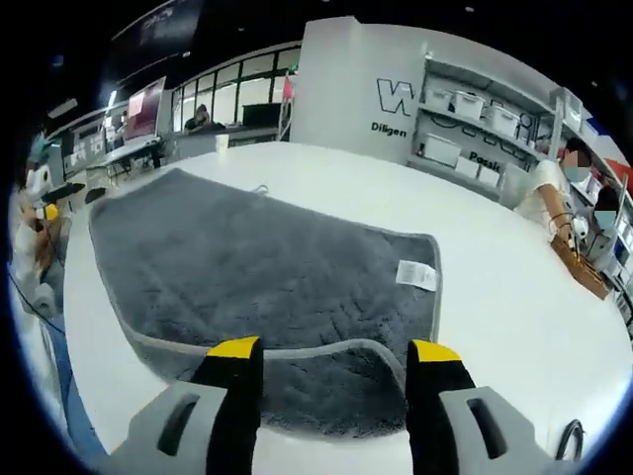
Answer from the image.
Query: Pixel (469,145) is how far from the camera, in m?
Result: 1.877
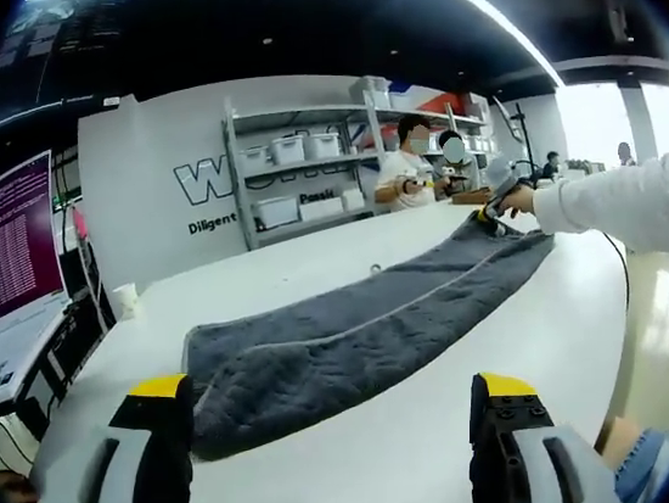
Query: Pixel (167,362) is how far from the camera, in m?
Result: 0.295
